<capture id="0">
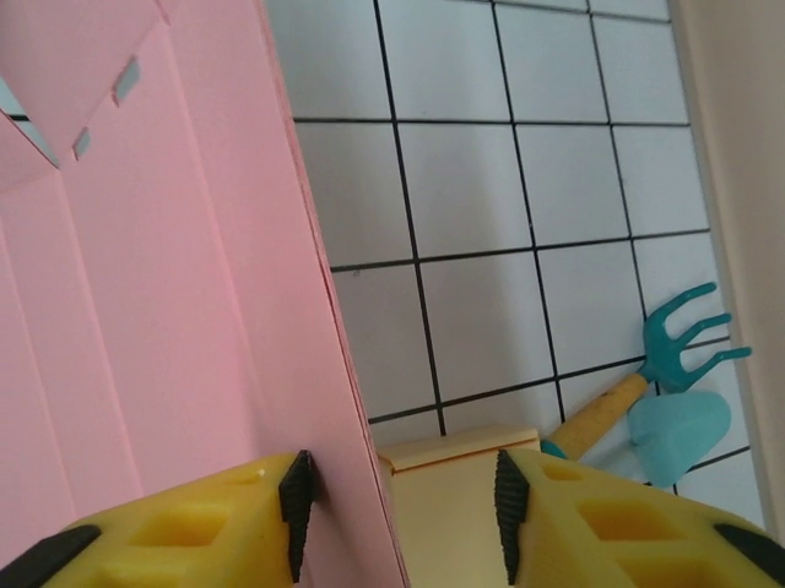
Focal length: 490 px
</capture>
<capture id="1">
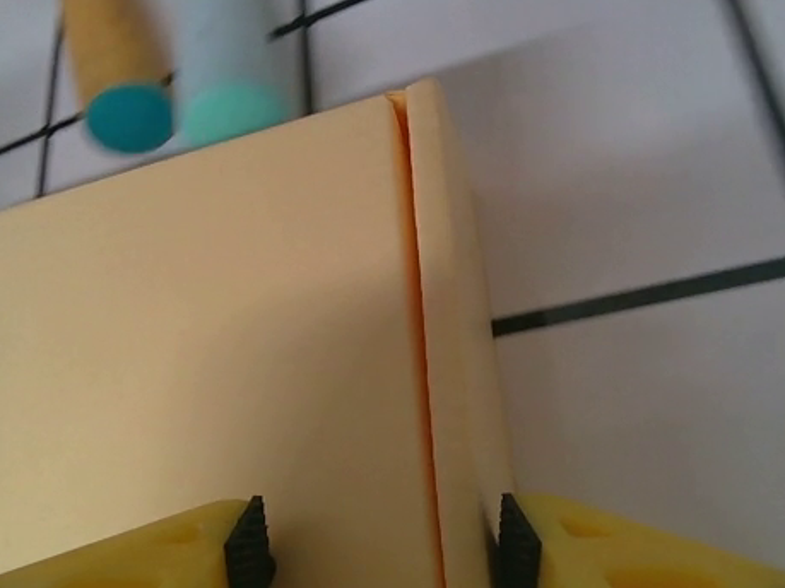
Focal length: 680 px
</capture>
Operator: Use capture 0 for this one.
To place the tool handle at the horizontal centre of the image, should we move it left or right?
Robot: left
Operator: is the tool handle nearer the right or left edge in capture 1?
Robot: left
